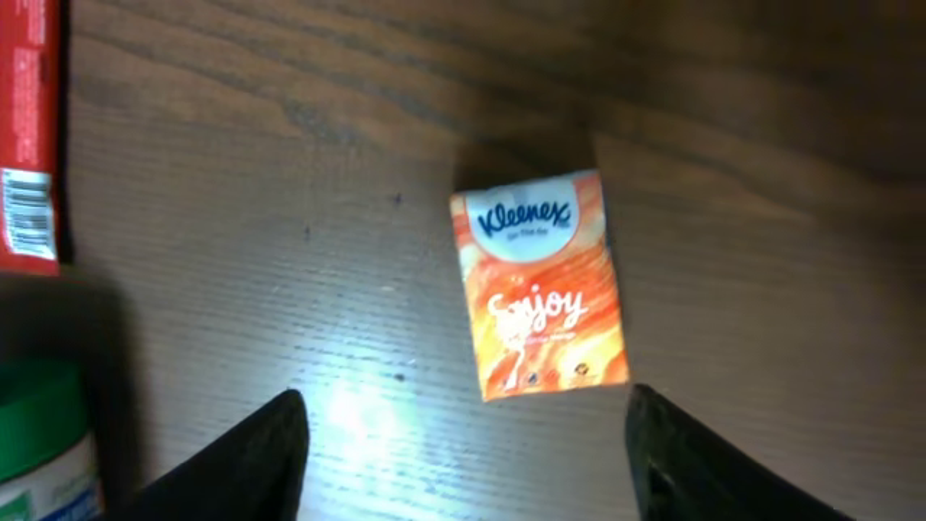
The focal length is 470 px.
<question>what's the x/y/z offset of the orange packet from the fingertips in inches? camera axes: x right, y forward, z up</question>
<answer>0.9, 2.3, 1.8</answer>
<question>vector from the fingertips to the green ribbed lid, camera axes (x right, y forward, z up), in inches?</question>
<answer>-5.5, 2.5, -0.6</answer>
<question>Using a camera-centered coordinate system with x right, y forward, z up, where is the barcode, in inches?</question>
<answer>-6.3, 6.7, 1.0</answer>
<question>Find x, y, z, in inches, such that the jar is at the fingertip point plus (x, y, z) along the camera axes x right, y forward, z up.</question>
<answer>-5.4, 2.4, -1.6</answer>
